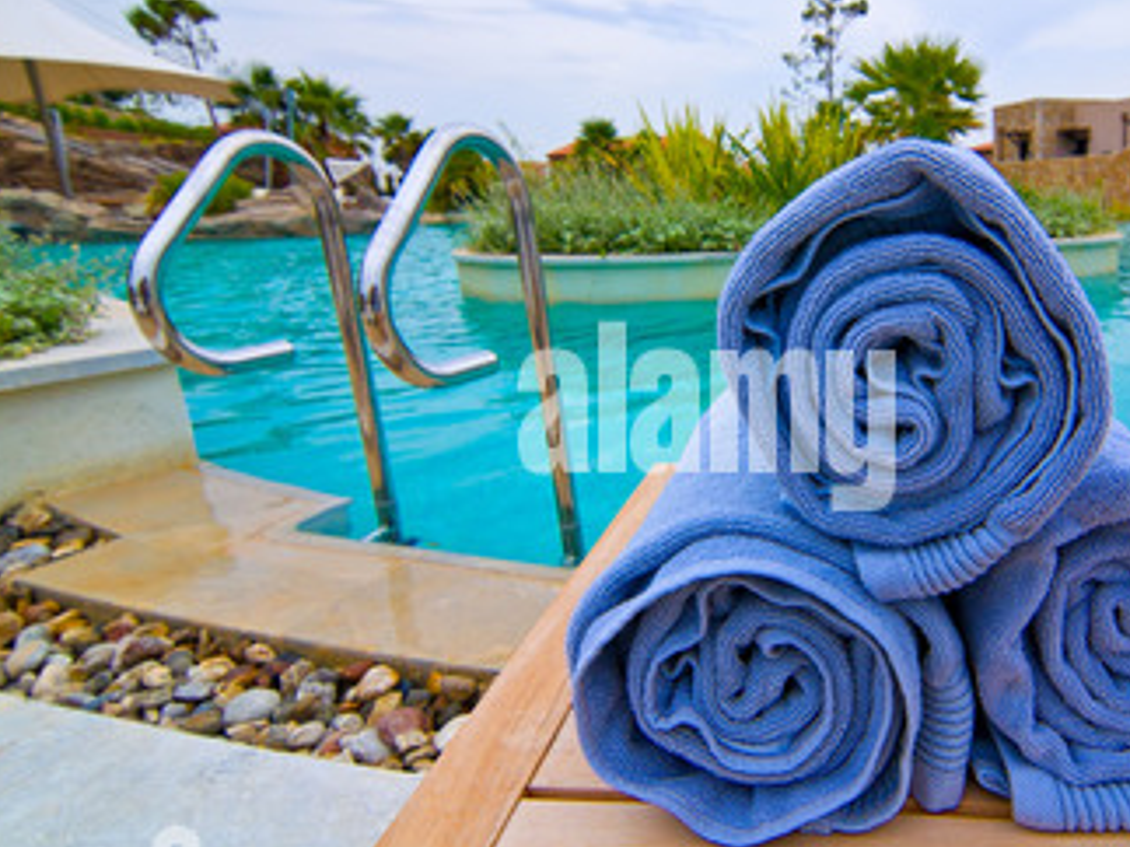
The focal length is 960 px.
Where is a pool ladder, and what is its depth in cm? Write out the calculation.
Location: (362, 299)
Endpoints: (176, 194), (561, 414)
Span in the image = √((561 - 176)² + (414 - 194)²) = 443 px
Real span ≈ 89.5 cm
Depth = focal length × real span / span in the image = 960 × 89.5 / 443 = 194.0 cm
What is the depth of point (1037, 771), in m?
1.170
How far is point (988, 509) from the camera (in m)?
1.077
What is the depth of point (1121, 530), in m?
1.109
